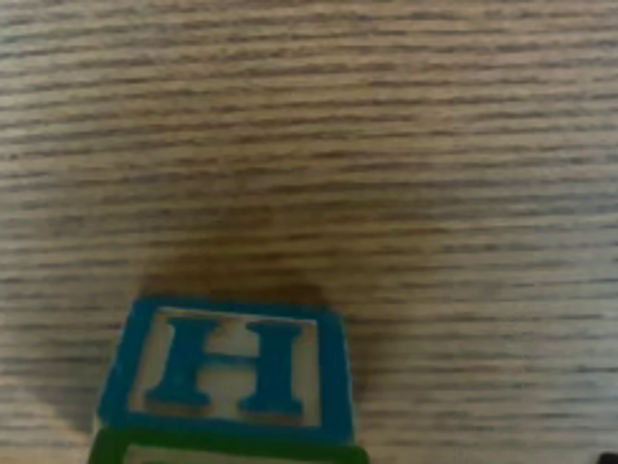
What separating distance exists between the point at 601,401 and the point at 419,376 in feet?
0.09

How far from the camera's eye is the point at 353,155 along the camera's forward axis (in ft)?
0.37

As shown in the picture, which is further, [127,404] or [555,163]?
[555,163]

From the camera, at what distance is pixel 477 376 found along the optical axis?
12.7cm

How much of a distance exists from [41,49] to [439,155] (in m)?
0.05

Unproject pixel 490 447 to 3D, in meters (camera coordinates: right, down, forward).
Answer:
(0.027, 0.033, 0.133)

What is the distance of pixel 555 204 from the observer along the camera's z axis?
0.12m

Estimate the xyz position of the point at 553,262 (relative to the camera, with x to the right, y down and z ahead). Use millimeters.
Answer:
(33, 4, 120)

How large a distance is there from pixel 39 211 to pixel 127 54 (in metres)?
0.03

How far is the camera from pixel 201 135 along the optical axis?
0.11m

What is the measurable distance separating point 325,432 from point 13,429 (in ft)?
0.20

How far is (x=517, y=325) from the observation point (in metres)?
0.12

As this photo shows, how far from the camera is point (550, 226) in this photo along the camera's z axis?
0.12m

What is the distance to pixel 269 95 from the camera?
0.350 feet

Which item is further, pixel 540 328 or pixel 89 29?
pixel 540 328

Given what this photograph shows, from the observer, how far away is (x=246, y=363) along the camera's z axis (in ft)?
0.34

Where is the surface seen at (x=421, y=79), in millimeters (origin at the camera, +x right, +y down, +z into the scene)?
(14, -20, 107)

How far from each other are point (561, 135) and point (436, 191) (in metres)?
0.02

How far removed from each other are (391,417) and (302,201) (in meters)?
0.04

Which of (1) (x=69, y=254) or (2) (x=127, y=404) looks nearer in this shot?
(2) (x=127, y=404)

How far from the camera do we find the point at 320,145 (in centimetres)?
11.0
